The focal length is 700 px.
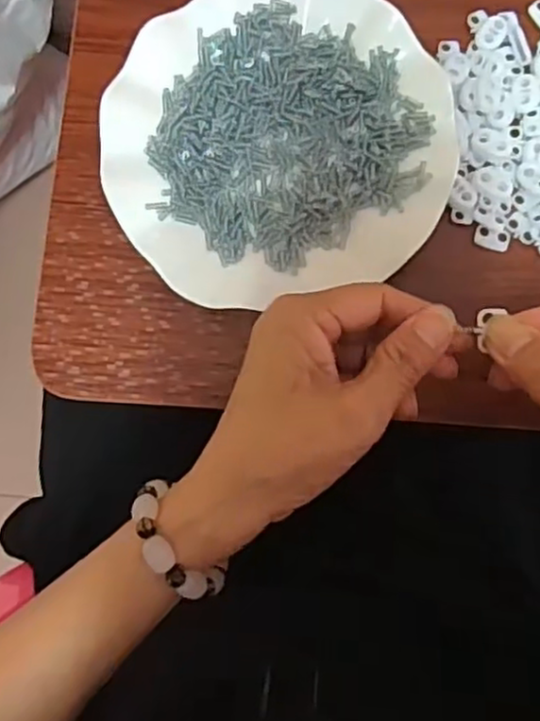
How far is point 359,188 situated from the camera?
1.202ft

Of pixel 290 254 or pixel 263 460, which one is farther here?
pixel 290 254

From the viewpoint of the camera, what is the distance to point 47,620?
0.291 metres

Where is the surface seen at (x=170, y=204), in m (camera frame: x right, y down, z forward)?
(-0.053, -0.084, 0.367)

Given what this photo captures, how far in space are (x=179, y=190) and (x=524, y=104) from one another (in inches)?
7.65

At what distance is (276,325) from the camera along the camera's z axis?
11.39 inches

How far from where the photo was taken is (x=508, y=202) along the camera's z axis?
36.8 cm

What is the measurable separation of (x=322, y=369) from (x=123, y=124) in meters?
0.185

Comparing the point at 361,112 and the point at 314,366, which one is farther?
the point at 361,112

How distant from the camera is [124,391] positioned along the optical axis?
0.374 metres

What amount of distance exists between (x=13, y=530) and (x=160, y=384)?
0.327 metres

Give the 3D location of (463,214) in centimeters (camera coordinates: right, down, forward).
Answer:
(10.5, -8.0, 37.2)

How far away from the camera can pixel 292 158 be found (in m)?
0.374

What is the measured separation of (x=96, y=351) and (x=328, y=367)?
0.502 feet

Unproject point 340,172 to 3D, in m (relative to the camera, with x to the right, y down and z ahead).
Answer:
(0.038, -0.102, 0.369)

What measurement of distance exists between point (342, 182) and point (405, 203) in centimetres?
3.6

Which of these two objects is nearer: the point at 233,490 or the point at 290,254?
the point at 233,490

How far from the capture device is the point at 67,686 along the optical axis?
0.971ft

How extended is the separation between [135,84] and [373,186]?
141 mm

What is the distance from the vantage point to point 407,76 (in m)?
0.365

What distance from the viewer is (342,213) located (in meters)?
0.367
